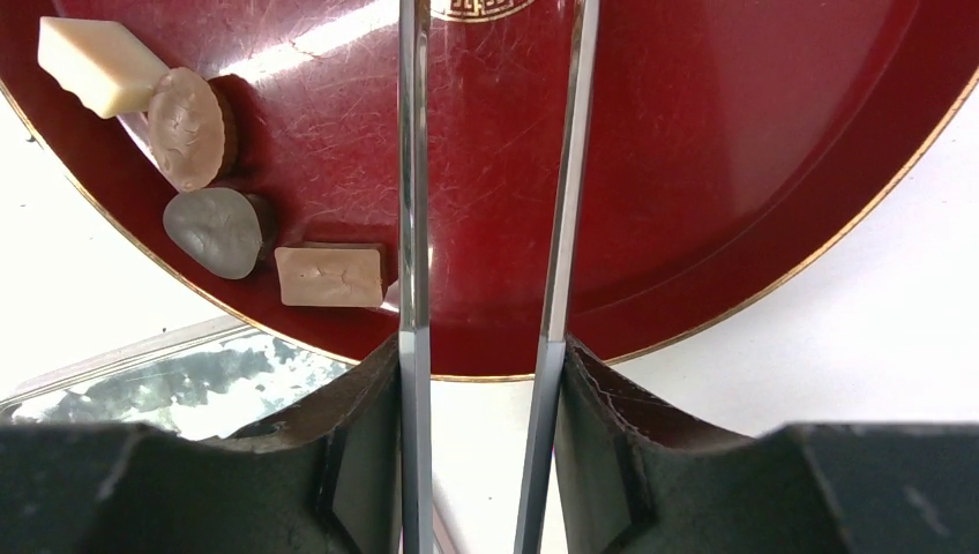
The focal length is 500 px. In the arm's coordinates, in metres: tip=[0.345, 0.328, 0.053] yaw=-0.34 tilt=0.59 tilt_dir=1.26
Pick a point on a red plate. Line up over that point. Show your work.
Red plate: at (772, 103)
Spot straight below the gripper: (485, 293)
Error right in the picture ≈ 0.094 m
Error up in the picture ≈ 0.068 m
Picture right, in the arm's axes = (cos(yaw), sin(yaw)) = (cos(-0.34), sin(-0.34)) = (0.943, -0.333)
Picture up, in the arm's axes = (-sin(yaw), cos(yaw)) = (0.333, 0.943)
Move = error right · picture right + error up · picture up = 0.094 · (0.943, -0.333) + 0.068 · (0.333, 0.943) = (0.111, 0.033) m
Target = tip + move = (0.345, 0.328) + (0.111, 0.033) = (0.456, 0.361) m
Length of the move = √(0.111² + 0.033²) = 0.116 m
Lined up before moving (within 0.02 m)? 0.116 ≥ 0.02, so no
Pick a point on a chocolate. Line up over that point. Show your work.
Chocolate: at (192, 121)
Spot straight below the gripper: (485, 293)
Error right in the picture ≈ -0.093 m
Error up in the picture ≈ 0.062 m
Picture right, in the arm's axes = (cos(yaw), sin(yaw)) = (cos(-0.34), sin(-0.34)) = (0.943, -0.333)
Picture up, in the arm's axes = (-sin(yaw), cos(yaw)) = (0.333, 0.943)
Move = error right · picture right + error up · picture up = -0.093 · (0.943, -0.333) + 0.062 · (0.333, 0.943) = (-0.067, 0.089) m
Target = tip + move = (0.345, 0.328) + (-0.067, 0.089) = (0.278, 0.417) m
Length of the move = √((-0.067)² + 0.089²) = 0.111 m
Lined up before moving (within 0.02 m)? 0.111 ≥ 0.02, so no
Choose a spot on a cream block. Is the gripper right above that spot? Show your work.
Cream block: at (103, 66)
Spot straight below the gripper: (485, 293)
Error right in the picture ≈ -0.113 m
Error up in the picture ≈ 0.078 m
Picture right, in the arm's axes = (cos(yaw), sin(yaw)) = (cos(-0.34), sin(-0.34)) = (0.943, -0.333)
Picture up, in the arm's axes = (-sin(yaw), cos(yaw)) = (0.333, 0.943)
Move = error right · picture right + error up · picture up = -0.113 · (0.943, -0.333) + 0.078 · (0.333, 0.943) = (-0.081, 0.111) m
Target = tip + move = (0.345, 0.328) + (-0.081, 0.111) = (0.264, 0.439) m
Length of the move = √((-0.081)² + 0.111²) = 0.137 m
Lined up (within 0.02 m)? 0.137 ≥ 0.02, so no
